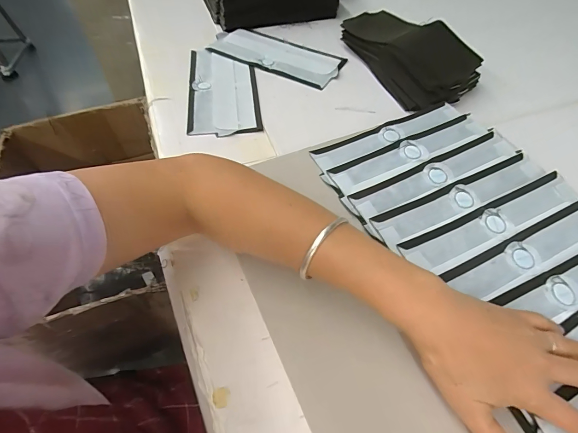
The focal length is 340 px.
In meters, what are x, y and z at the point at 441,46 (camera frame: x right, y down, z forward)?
(0.241, -0.269, 0.528)

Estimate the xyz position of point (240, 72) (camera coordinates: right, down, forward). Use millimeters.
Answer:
(-81, -241, 567)

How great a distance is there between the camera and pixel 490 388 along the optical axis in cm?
23.9

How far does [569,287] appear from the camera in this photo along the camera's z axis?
32.6 cm

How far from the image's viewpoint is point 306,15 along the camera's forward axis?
0.659m

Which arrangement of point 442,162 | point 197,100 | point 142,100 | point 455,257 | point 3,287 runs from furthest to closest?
point 142,100 → point 197,100 → point 442,162 → point 455,257 → point 3,287

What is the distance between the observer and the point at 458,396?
0.803 feet

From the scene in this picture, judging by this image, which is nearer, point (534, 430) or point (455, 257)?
point (534, 430)

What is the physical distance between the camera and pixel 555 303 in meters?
0.317

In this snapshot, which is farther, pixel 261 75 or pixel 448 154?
pixel 261 75

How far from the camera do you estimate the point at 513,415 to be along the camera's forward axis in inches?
10.62

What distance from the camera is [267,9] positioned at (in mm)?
634

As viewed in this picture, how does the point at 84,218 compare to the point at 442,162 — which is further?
the point at 442,162

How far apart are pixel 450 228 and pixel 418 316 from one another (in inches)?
6.20

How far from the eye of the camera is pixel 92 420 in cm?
25.9

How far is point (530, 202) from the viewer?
38.2 cm

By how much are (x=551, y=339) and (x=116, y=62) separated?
1.648 metres

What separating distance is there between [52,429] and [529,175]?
0.510 metres

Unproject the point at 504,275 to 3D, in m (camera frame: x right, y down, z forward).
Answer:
(0.213, 0.059, 0.333)

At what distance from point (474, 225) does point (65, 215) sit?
37.5cm

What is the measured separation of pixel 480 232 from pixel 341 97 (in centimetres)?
30.0

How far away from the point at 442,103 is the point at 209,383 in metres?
0.465

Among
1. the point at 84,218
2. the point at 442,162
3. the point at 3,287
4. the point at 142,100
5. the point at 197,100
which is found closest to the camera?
the point at 3,287
